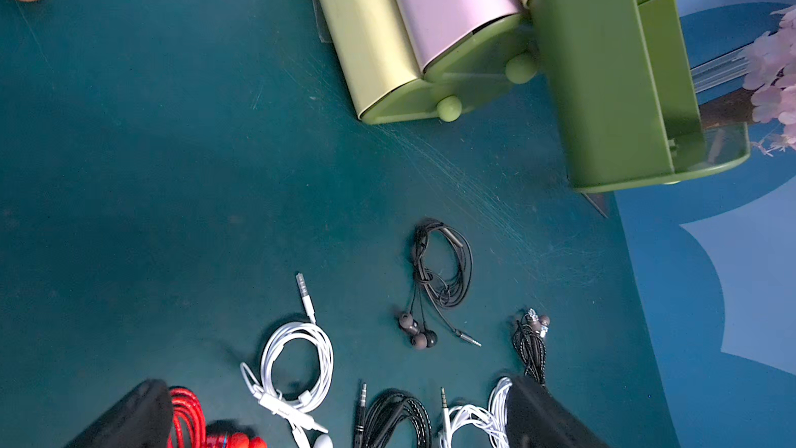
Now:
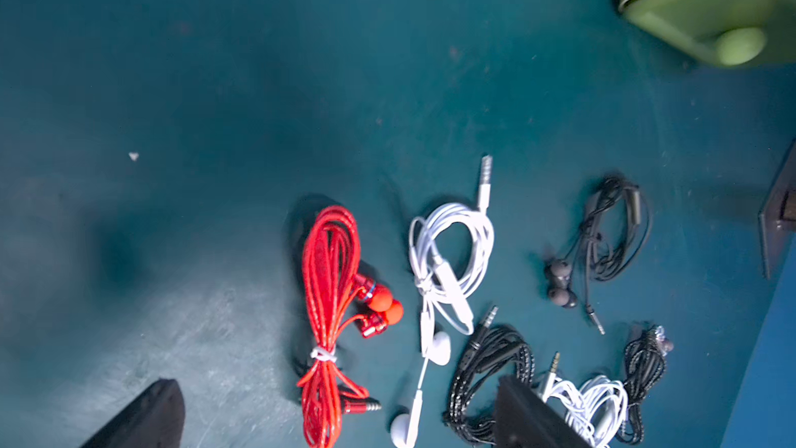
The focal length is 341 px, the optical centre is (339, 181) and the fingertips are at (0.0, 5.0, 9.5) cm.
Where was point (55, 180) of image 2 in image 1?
out of view
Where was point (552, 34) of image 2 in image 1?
[315, 161]
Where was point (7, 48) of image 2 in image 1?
out of view
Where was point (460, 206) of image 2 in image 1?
[288, 326]
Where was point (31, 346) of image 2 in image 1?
out of view
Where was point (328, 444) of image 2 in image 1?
out of view
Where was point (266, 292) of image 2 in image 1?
out of view
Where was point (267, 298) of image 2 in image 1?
out of view
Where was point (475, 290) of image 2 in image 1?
[328, 391]
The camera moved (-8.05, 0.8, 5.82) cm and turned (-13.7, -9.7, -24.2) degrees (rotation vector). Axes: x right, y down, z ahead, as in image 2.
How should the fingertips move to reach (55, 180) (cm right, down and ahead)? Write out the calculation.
Same point in image 1: out of view, so can't triangulate
Estimated depth: about 10.6 cm
Right of the camera = (x - centre x) * depth / focal length = (55 - 339) * 10.6 / 341 = -8.8 cm
Down from the camera = (y - centre y) * depth / focal length = (180 - 181) * 10.6 / 341 = 0.0 cm
Offset = (right, down, depth) - fingertips = (-8.8, 0.0, 10.6) - (0.0, 5.0, 9.5) = (-8.8, -5.0, 1.1) cm
Between the fingers? no
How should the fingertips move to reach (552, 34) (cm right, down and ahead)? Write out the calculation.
Same point in image 1: (315, 161)
Lens distortion: small
Without the rotation = (315, 161) rotated by (13.7, 9.7, 24.2) degrees = (400, 82)
Disparity in x = 400 - 552 = -152 px
Pixels from centre = 400 - 339 = 61 px
Depth = (focal length * move right - pixels from centre * move ahead) / disparity = (341 * (-8.05) - 61 * 5.82) / (-152) = (-2745.05 - 355.02) / (-152) = -3100.07 / (-152) = 20.4 cm
Right of the camera: about 12.8 cm
Down from the camera: about -8.3 cm
Offset = (right, down, depth) - fingertips = (12.8, -8.3, 20.4) - (0.0, 5.0, 9.5) = (12.8, -13.3, 10.9) cm
Between the fingers? no
